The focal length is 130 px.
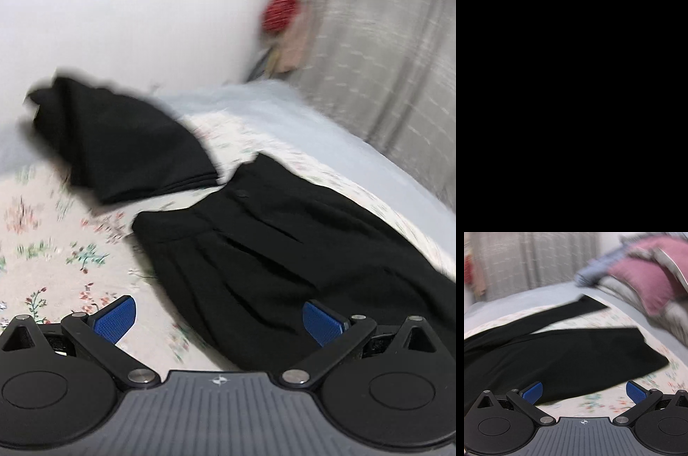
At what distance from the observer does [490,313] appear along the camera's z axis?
2.519ft

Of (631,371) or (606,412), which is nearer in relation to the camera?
(606,412)

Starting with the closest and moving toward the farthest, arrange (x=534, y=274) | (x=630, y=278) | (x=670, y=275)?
(x=670, y=275)
(x=630, y=278)
(x=534, y=274)

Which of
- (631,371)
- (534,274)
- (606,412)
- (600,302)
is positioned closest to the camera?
(606,412)

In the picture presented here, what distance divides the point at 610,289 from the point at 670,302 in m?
0.47

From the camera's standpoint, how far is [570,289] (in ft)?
3.05

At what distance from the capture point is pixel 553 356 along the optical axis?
0.994ft

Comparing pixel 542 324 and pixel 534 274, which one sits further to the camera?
pixel 534 274

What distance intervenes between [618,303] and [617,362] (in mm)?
425

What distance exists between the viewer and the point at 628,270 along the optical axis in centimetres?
48.9

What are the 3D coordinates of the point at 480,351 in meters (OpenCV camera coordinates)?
(-0.334, 0.019, 0.360)

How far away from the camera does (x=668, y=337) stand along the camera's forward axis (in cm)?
33.0

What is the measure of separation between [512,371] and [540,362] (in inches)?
2.96

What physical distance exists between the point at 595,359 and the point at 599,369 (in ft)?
0.10

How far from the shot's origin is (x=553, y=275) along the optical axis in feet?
6.66

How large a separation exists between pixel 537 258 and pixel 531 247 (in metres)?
0.24

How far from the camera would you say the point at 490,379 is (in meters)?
0.27

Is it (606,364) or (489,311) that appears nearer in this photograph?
(606,364)

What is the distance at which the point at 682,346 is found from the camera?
0.29 metres

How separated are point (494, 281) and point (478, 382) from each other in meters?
2.33

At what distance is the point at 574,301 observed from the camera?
628 millimetres

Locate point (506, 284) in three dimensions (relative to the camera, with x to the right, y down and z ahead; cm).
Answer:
(-124.7, -107.7, 189.9)

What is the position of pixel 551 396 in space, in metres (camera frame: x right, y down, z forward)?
(-0.045, 0.093, 0.215)
